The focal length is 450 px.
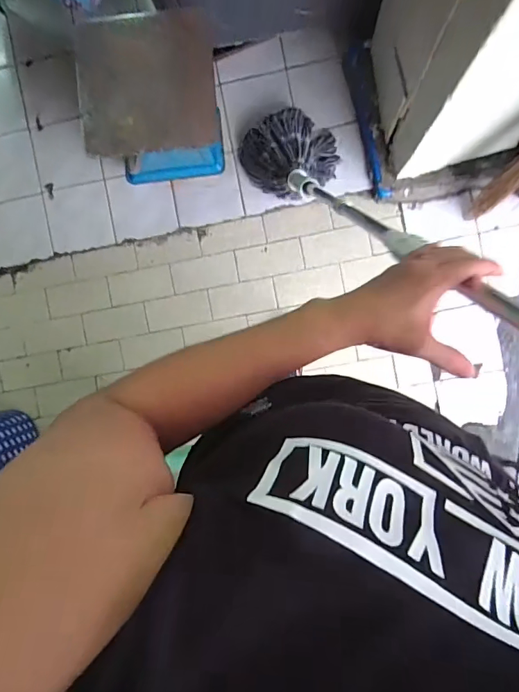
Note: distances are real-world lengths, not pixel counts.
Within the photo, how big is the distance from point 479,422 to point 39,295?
133.5 cm

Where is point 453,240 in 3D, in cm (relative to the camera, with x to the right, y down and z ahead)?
(54.2, -29.6, 124.9)

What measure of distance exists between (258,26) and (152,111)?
0.458 m

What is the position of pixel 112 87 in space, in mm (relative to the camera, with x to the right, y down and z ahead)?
(-328, -579, 998)

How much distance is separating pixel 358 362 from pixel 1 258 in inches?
43.53

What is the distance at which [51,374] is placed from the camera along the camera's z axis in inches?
52.93

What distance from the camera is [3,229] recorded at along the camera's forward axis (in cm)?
132.6

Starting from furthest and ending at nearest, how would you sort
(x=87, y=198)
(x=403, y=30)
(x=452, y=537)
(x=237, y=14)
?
(x=87, y=198)
(x=237, y=14)
(x=403, y=30)
(x=452, y=537)

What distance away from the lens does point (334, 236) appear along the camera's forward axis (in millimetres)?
1272

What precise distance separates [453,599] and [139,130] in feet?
3.536

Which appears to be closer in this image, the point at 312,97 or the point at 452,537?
the point at 452,537

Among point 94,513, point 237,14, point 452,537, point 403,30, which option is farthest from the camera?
point 237,14

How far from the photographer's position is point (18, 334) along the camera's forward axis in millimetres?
1353

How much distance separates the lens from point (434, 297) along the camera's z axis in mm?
388

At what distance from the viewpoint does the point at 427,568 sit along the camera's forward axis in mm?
198

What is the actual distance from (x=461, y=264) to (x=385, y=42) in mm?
1000

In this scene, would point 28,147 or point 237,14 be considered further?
point 28,147

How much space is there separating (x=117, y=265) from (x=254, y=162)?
0.498m

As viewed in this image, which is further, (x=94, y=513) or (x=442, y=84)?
(x=442, y=84)

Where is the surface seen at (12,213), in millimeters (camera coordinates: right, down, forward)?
(-731, -393, 1321)

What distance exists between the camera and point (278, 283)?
1.313m

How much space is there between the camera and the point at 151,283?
132.8cm

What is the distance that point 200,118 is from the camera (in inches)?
40.74
